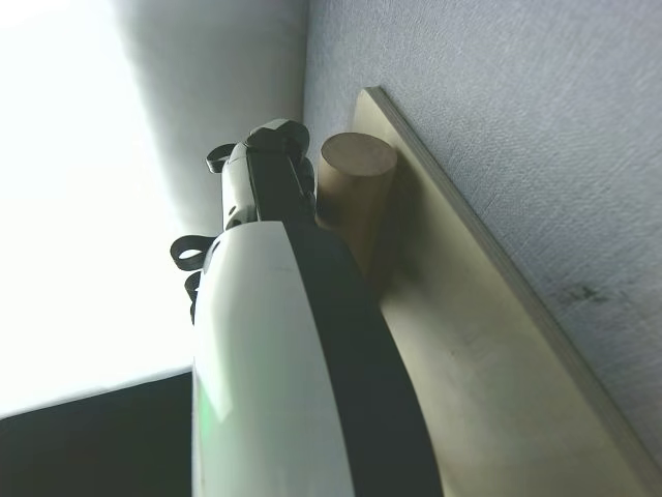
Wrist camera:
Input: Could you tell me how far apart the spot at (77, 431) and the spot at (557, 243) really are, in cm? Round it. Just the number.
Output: 61
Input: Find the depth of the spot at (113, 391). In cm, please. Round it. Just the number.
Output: 48
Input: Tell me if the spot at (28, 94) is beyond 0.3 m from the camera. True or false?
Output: False.
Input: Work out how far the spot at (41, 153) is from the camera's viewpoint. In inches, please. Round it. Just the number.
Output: 8
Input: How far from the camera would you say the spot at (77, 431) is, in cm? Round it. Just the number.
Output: 45
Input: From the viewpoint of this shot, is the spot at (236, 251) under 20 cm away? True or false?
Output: True.
